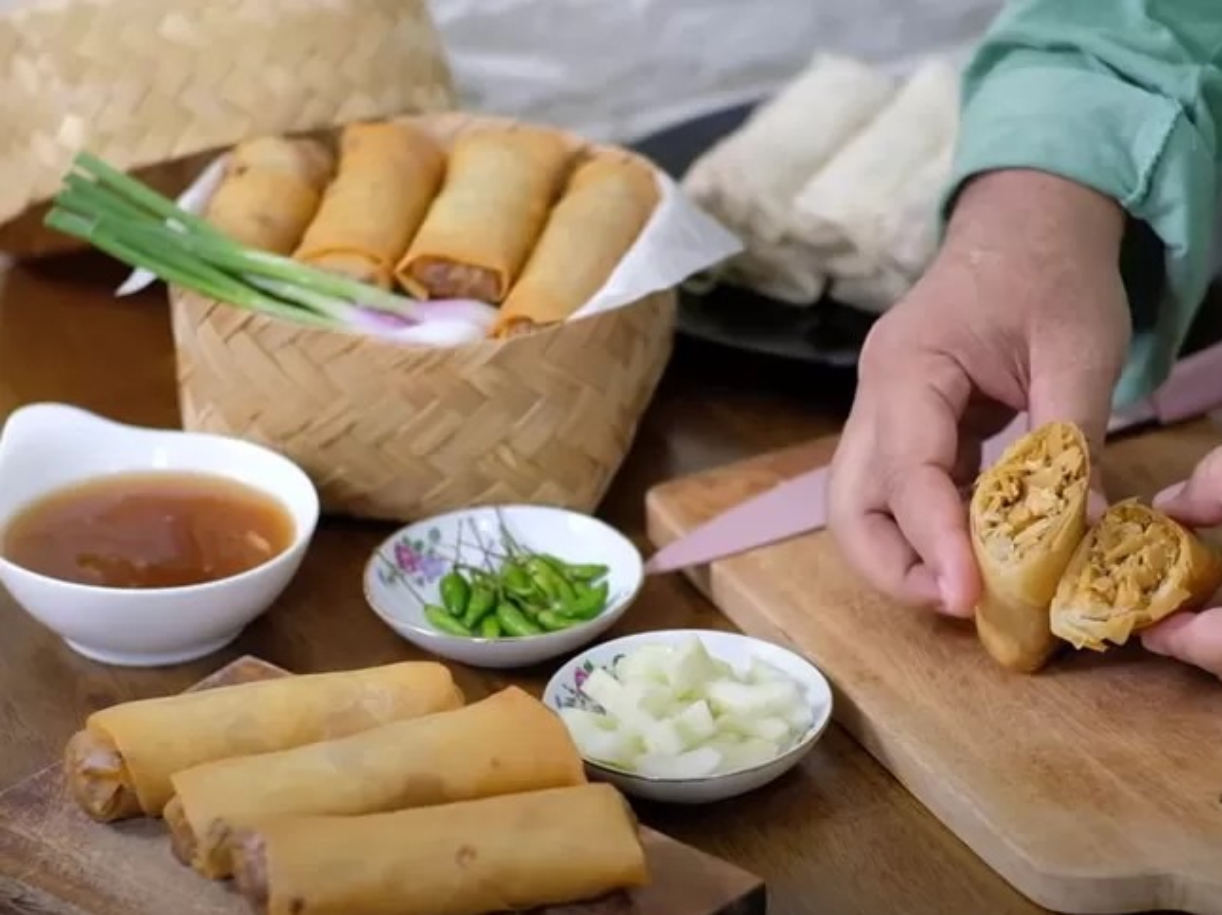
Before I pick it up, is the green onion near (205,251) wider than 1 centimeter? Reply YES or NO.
YES.
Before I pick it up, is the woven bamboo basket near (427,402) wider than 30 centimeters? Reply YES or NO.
NO.
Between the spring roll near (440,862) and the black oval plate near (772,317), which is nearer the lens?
The spring roll.
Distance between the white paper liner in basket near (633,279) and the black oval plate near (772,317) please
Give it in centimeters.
Roughly 11.7 centimeters.
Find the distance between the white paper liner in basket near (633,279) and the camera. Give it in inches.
Roughly 42.8 inches.
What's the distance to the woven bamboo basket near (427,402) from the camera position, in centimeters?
Roughly 104.4 centimeters.
